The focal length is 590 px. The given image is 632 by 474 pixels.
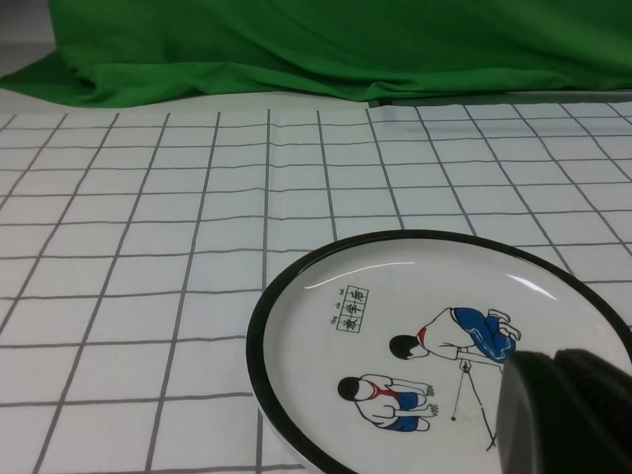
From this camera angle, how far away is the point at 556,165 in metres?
0.49

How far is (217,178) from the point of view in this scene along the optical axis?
46.6 cm

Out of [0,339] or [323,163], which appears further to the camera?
[323,163]

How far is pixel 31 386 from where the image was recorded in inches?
11.41

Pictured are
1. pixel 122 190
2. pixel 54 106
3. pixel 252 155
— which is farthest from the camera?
pixel 54 106

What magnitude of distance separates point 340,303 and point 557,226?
181 mm

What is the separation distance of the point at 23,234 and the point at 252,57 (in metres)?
0.31

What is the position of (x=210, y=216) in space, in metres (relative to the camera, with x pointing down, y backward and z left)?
(-0.015, -0.420, 0.074)

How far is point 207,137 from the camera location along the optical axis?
1.731 feet

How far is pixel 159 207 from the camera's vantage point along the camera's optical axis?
42.9cm

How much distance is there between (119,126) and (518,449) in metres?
0.51

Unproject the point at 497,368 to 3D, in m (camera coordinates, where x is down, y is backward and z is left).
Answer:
(0.065, -0.294, -0.090)

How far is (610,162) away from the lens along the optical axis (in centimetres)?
49.4

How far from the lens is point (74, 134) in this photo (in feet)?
1.74

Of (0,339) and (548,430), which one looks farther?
(0,339)

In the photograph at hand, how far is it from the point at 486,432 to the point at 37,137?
0.45 meters

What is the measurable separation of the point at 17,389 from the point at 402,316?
197mm

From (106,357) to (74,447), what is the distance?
0.177 ft

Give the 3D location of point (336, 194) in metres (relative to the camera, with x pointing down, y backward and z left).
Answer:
(-0.032, -0.448, -0.016)

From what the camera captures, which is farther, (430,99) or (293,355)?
(430,99)

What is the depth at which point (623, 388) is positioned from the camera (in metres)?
0.10

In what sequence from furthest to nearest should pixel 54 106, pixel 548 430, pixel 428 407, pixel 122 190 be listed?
1. pixel 54 106
2. pixel 122 190
3. pixel 428 407
4. pixel 548 430

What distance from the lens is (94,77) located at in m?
0.60
